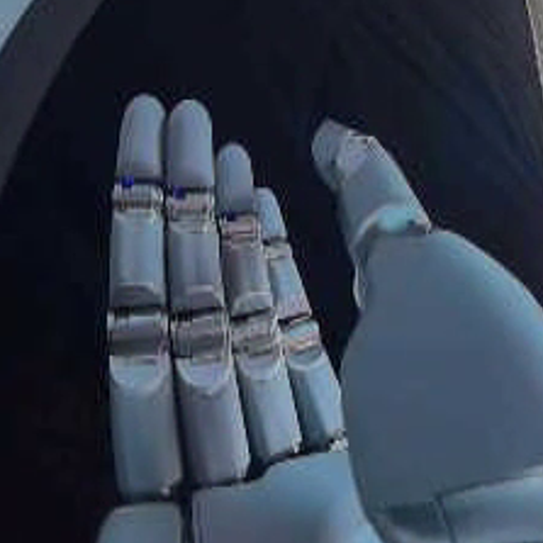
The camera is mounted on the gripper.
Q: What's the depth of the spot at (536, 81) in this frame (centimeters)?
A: 119.9 cm
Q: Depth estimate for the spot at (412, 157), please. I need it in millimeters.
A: 797 mm
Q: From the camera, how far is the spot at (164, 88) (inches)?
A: 23.6 in
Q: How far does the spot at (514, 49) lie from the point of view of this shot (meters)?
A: 1.165 m
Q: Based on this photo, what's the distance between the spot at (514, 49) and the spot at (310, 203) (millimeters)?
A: 1421 mm
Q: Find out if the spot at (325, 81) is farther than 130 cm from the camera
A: no
